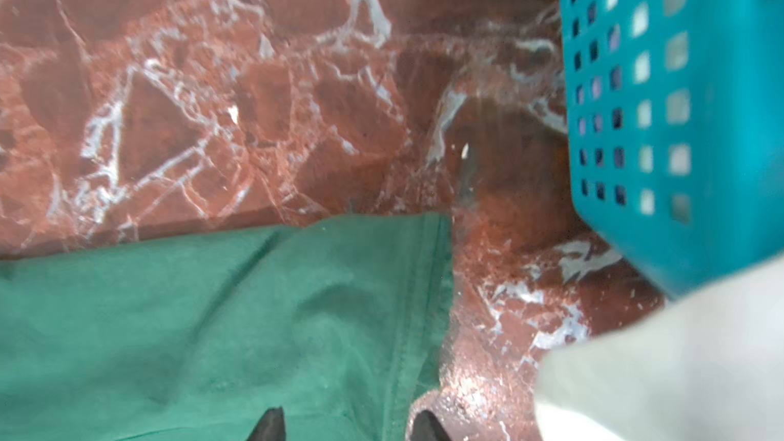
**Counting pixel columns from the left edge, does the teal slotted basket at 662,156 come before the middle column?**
no

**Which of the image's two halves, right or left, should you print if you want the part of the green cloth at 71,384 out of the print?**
right

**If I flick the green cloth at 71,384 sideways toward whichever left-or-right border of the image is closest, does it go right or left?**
left

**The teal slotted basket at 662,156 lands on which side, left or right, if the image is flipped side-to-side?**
left

